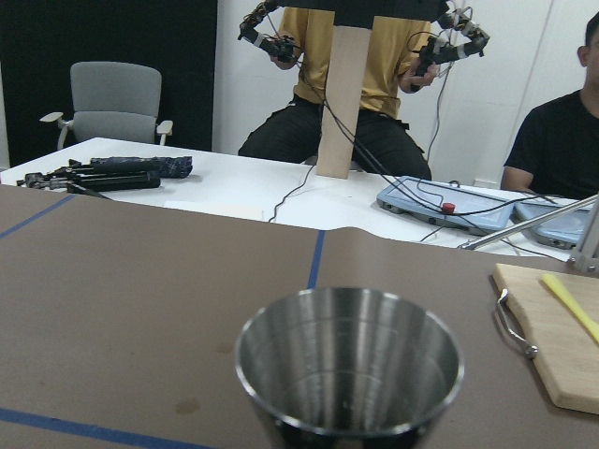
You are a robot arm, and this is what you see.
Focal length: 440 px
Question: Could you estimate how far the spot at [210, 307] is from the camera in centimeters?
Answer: The spot at [210, 307] lies at roughly 46.2 centimetres from the camera.

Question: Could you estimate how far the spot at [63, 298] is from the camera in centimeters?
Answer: The spot at [63, 298] lies at roughly 44.9 centimetres from the camera.

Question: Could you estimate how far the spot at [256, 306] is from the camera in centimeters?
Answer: The spot at [256, 306] lies at roughly 47.0 centimetres from the camera.

